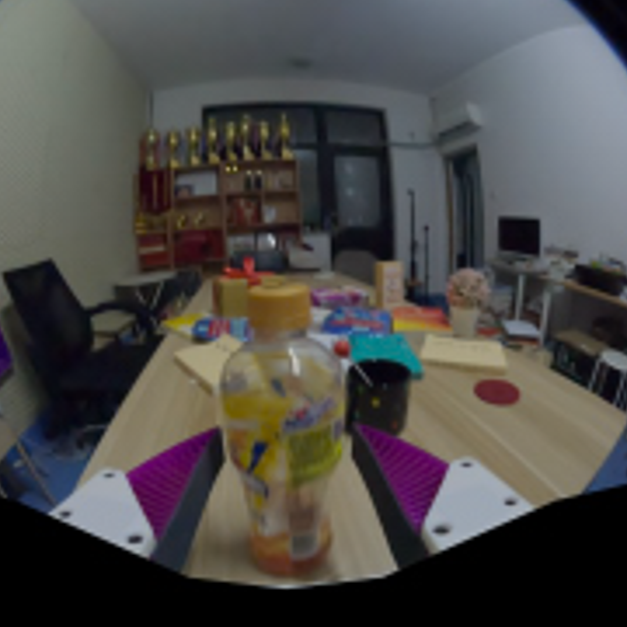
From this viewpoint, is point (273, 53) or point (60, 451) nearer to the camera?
point (60, 451)

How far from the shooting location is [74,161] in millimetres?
1451

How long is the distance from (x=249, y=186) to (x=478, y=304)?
2.957m

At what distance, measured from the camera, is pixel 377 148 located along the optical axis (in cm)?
344.0

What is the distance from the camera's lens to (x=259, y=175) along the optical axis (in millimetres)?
3047

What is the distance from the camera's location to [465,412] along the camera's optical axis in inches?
15.70

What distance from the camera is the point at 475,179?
3.125 metres

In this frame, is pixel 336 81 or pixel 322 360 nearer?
pixel 322 360

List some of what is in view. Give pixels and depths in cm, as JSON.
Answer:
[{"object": "red disc", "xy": [496, 388], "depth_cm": 44.6}, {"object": "monitor", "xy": [520, 238], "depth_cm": 229.5}, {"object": "table", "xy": [524, 430], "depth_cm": 32.5}]

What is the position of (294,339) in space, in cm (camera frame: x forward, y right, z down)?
(15.0, -0.9, 1.3)

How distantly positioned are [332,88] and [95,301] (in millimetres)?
3601

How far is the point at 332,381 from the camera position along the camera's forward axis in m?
0.149

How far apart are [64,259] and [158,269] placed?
145.9cm

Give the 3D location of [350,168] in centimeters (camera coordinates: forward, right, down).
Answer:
(345.0, 48.0, -177.3)

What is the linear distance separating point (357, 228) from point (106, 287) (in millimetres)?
2854

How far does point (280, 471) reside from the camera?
0.459ft

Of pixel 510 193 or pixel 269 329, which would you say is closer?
pixel 269 329

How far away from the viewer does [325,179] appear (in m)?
3.424
